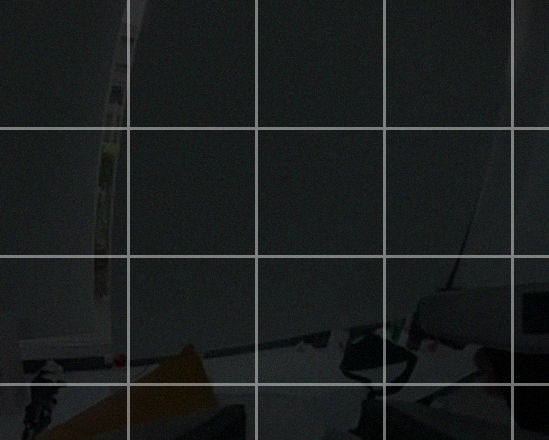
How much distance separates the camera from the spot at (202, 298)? around 888 millimeters
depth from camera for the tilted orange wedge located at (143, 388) around 501 millimeters
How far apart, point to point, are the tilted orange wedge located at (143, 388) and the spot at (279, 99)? around 769 millimeters
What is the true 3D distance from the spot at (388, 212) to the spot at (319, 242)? around 339 millimeters
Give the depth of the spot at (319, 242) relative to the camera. around 1053 millimeters
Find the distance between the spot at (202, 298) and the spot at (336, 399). around 612 millimeters
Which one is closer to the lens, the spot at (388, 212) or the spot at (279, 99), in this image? the spot at (279, 99)
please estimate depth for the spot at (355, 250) around 1145 millimeters
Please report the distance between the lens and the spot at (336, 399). around 1014 millimeters
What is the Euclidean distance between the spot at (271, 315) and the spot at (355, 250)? around 392 millimeters
